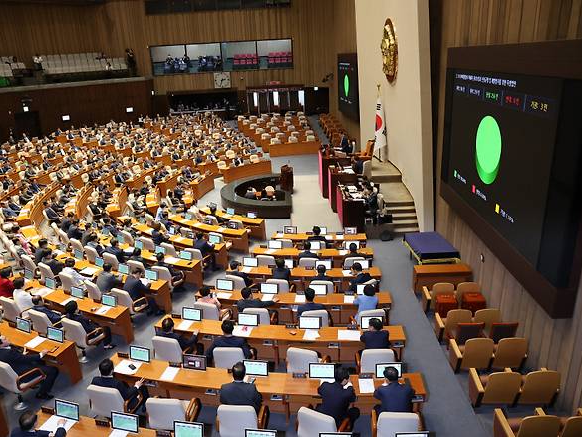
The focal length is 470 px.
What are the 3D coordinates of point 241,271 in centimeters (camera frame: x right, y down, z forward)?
(-118, 128, 1130)

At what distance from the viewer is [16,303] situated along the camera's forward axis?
9.36 meters

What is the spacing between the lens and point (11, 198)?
56.9 feet

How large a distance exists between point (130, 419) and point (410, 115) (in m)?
11.2

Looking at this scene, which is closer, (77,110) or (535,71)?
(535,71)

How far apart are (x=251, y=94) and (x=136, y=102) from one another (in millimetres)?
8841

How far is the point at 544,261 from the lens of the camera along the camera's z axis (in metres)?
6.91

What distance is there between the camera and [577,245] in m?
6.42

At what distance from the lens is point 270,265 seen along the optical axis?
1177cm

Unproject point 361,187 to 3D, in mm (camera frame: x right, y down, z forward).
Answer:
(2348, -1051, 15909)

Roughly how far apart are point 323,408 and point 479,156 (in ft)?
18.8

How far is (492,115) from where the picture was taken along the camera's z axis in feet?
27.9

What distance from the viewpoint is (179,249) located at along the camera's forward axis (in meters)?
13.4

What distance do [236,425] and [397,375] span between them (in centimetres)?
220

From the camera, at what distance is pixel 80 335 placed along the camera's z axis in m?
8.66

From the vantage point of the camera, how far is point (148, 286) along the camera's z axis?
10.4m

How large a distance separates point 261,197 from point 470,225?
34.6 ft

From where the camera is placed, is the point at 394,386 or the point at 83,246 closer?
the point at 394,386

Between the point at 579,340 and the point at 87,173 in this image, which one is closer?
the point at 579,340

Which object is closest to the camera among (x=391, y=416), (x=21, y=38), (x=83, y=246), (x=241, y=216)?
(x=391, y=416)

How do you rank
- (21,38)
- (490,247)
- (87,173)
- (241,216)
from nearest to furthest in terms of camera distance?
(490,247) → (241,216) → (87,173) → (21,38)

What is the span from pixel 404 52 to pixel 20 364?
12538 millimetres

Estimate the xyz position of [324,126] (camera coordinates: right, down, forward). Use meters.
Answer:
(2.24, -6.22, 31.97)
